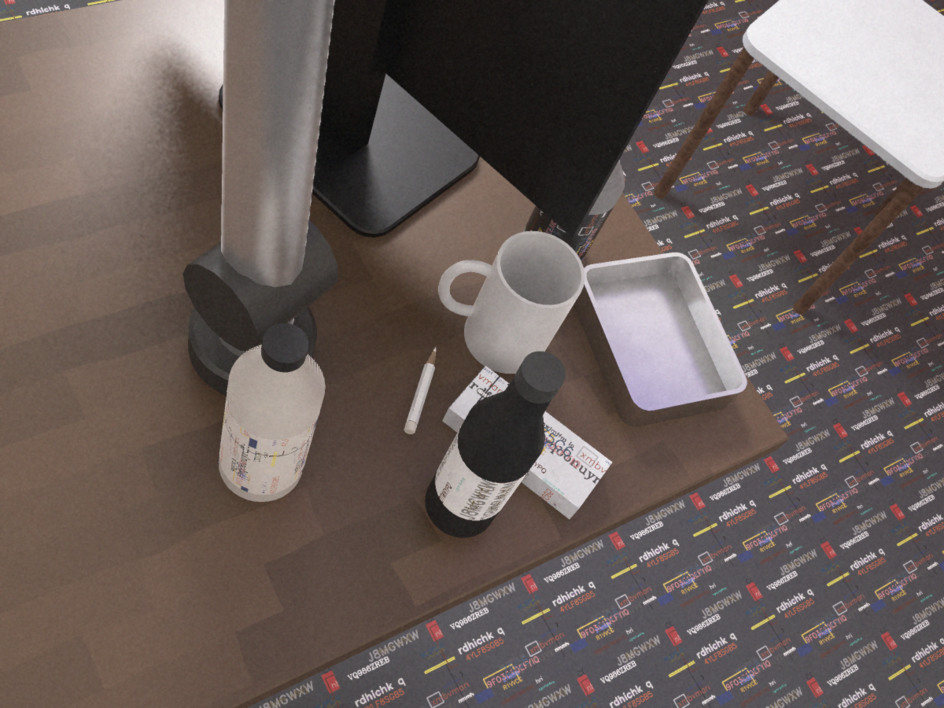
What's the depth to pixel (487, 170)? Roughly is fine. 1095 millimeters.
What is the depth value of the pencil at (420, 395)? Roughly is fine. 941 millimeters.
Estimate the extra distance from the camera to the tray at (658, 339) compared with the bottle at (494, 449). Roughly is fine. 270 millimeters.
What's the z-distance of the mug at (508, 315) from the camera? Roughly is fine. 910 millimeters.
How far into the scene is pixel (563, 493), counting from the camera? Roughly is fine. 909 millimeters.
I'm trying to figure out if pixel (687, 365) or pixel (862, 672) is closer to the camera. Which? Pixel (687, 365).
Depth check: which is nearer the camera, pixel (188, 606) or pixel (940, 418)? Pixel (188, 606).
